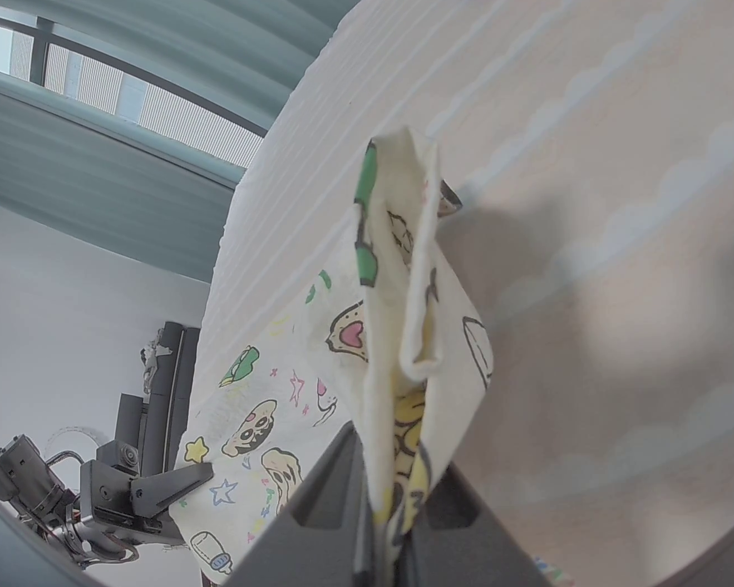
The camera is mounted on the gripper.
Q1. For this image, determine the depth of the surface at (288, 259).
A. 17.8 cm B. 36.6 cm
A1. B. 36.6 cm

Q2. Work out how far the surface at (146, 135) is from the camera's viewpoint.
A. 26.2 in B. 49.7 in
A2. B. 49.7 in

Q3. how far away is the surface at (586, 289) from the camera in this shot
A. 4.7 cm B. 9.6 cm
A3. B. 9.6 cm

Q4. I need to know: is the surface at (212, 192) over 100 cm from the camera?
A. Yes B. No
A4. A. Yes

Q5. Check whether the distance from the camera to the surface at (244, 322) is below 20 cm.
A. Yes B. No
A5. B. No

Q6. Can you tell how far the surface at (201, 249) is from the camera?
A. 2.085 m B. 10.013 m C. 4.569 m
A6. A. 2.085 m

